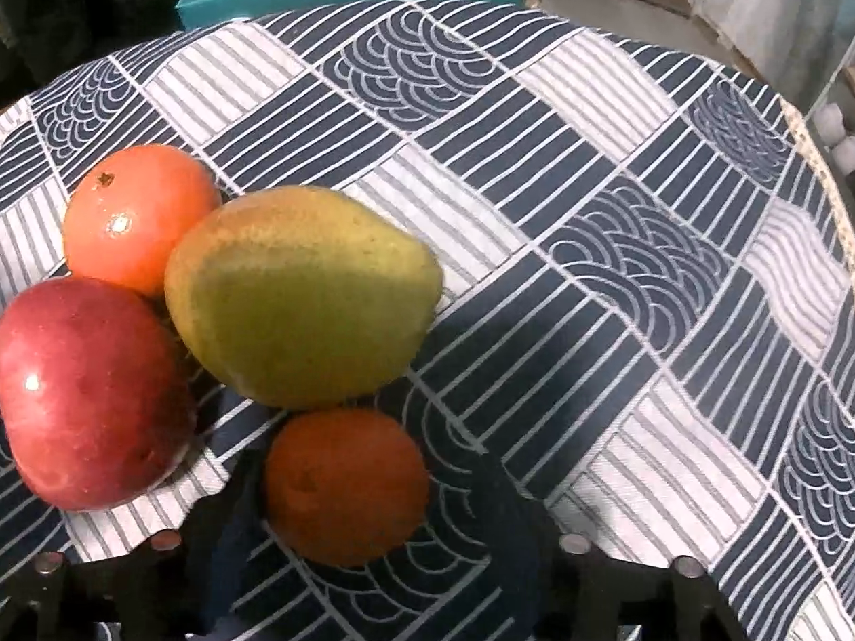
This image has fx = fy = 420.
| true width of the orange @ (345, 473) (cm) | 4.2 |
| direct distance the orange @ (345, 473)–the red apple @ (89, 375) (cm) | 6.9 |
